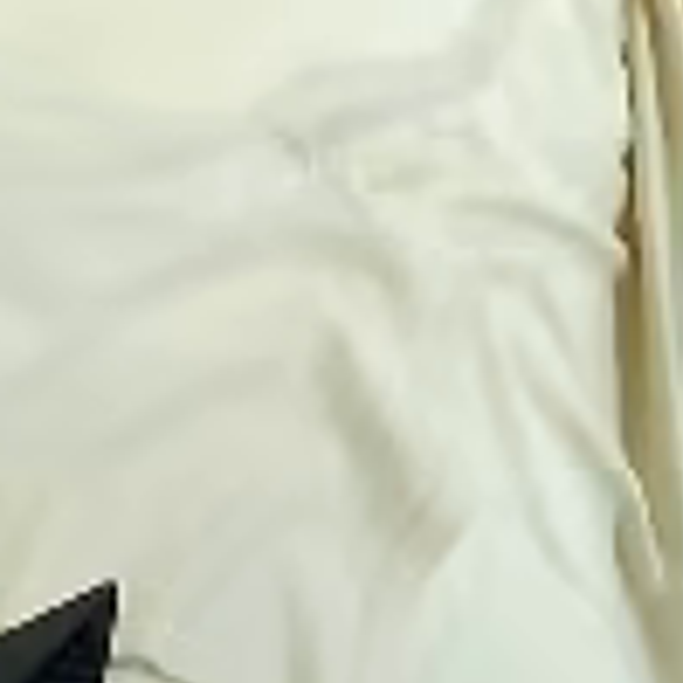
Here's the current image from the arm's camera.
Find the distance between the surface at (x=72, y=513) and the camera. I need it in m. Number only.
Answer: 0.397
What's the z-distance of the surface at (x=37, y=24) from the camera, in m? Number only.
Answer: 0.395
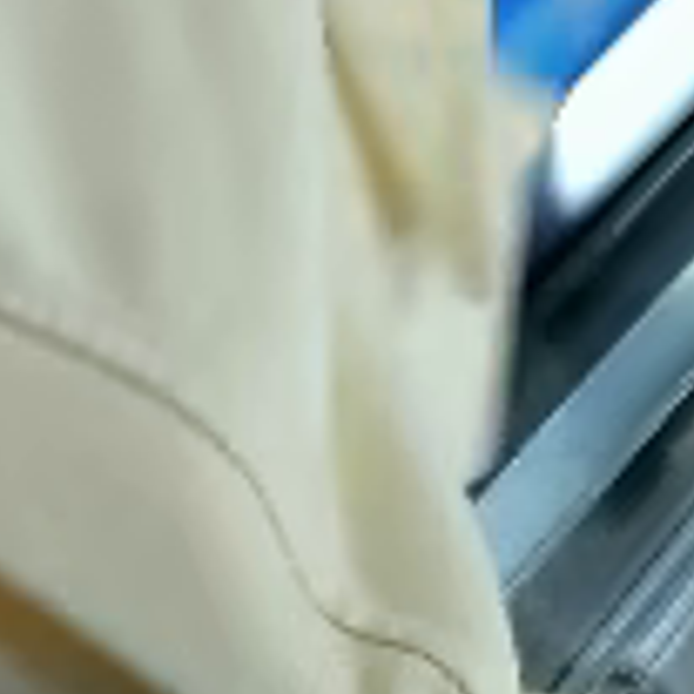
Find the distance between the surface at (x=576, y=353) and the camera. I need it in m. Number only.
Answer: 0.489
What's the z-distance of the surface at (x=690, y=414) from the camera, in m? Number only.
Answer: 0.545
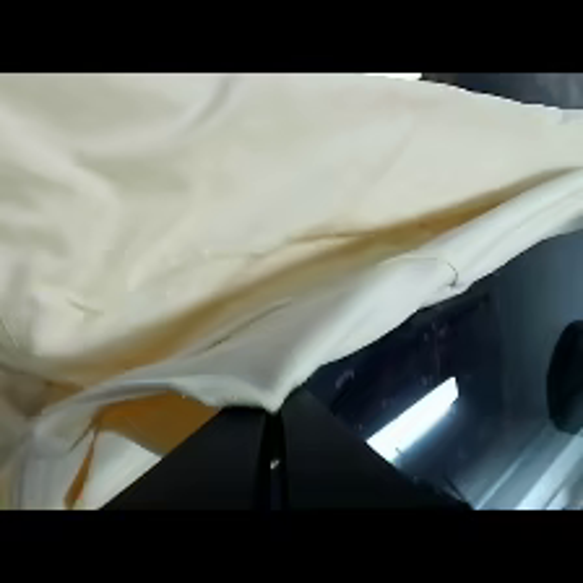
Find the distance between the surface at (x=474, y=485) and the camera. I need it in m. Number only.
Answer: 0.587
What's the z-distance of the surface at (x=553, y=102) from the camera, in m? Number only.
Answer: 0.615
